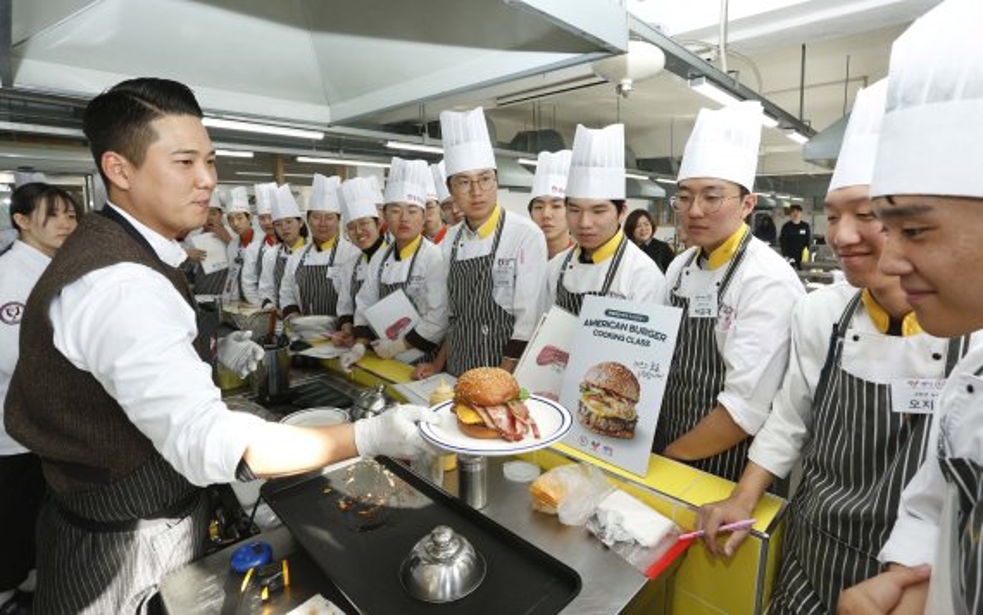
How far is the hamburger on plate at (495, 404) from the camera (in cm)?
137.0
